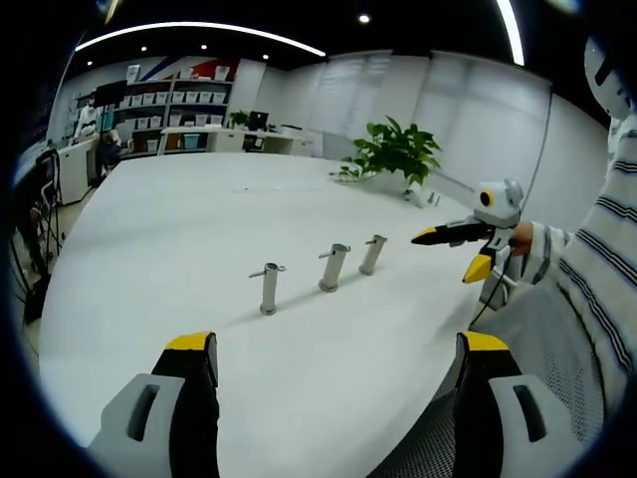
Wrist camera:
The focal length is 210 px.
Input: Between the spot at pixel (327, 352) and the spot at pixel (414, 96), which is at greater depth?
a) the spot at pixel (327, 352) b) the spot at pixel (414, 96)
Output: b
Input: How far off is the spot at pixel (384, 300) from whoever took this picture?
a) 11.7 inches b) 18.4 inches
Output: a
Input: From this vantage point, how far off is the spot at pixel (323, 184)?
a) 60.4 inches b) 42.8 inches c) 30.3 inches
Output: c
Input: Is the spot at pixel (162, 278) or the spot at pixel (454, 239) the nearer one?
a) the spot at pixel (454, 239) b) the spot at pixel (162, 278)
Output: b
